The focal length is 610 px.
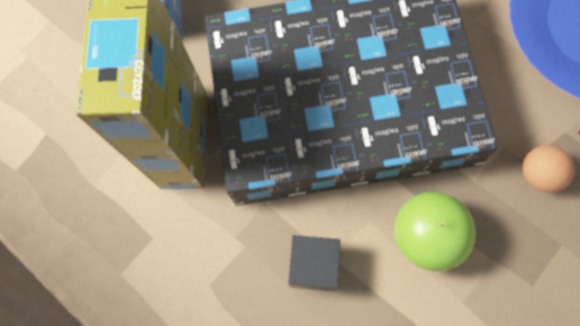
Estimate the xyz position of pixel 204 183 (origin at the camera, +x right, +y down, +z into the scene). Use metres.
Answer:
(-0.078, 0.018, 0.550)

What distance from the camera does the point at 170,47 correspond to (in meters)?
0.431

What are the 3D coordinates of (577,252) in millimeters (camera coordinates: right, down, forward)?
(240, 74, 519)

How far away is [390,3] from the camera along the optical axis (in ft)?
1.728

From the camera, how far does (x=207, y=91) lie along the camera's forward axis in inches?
22.62

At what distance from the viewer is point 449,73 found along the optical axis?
507mm

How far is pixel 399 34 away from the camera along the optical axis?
0.519 m

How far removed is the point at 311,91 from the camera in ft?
1.670

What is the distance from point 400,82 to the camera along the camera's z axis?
507 millimetres

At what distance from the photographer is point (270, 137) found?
50.0cm

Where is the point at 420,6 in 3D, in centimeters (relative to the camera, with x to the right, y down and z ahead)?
(11.4, -13.6, 52.5)

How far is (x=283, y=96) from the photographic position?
509 millimetres

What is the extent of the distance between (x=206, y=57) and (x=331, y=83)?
142mm
